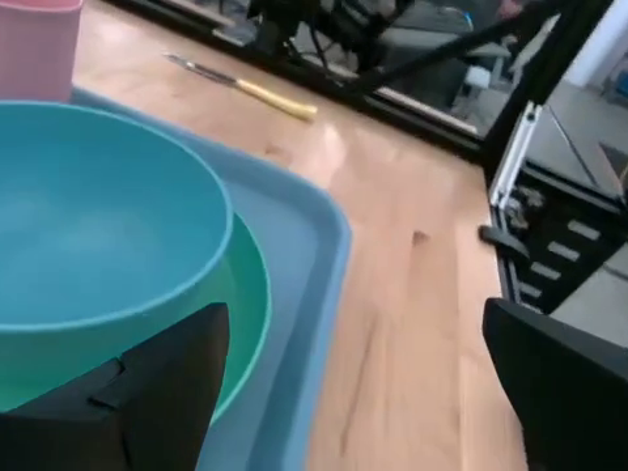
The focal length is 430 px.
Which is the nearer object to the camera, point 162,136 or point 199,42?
point 162,136

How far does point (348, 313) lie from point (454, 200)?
26.4cm

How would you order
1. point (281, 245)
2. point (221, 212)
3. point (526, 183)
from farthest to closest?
point (526, 183) > point (281, 245) > point (221, 212)

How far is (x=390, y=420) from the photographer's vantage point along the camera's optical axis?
0.782 ft

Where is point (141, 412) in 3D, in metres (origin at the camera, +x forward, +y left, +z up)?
(0.064, 0.026, -0.027)

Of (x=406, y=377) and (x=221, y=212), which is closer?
(x=221, y=212)

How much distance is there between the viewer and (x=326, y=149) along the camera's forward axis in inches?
19.32

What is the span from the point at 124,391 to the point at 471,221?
45.9cm

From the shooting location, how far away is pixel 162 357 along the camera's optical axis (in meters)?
0.075

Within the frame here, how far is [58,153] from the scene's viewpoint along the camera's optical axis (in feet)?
0.778

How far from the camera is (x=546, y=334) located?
0.082 m

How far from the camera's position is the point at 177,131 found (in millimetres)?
367

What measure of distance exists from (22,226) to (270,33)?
0.499 m

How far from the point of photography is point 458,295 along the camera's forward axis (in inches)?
13.94

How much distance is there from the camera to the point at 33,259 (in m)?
0.215

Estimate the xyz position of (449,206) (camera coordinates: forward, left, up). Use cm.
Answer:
(48.3, -15.4, 3.3)

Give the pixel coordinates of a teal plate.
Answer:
[247, 314]

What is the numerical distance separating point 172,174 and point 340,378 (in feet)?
0.502
